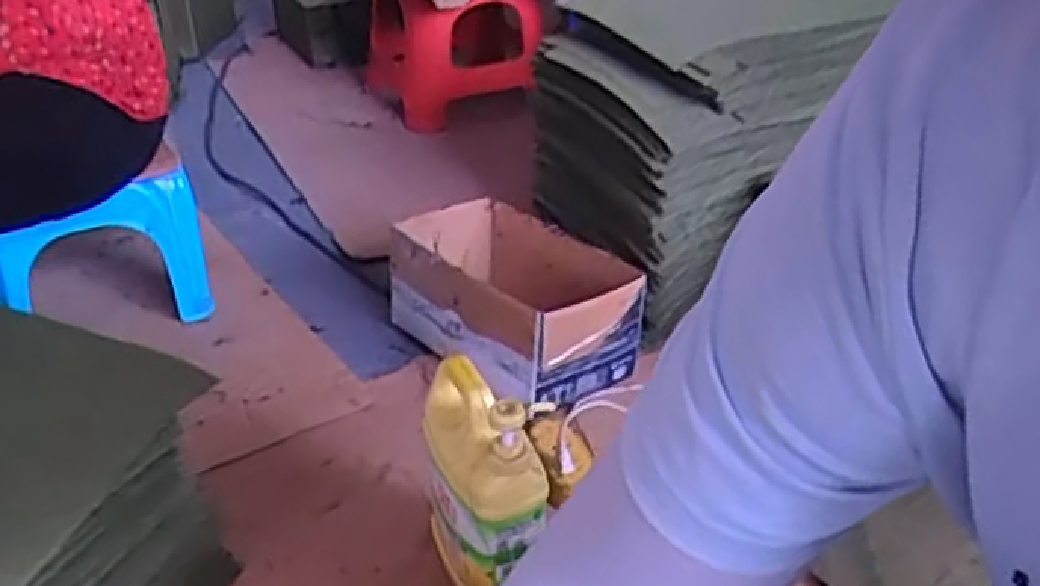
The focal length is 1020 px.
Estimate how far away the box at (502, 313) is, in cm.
125.0
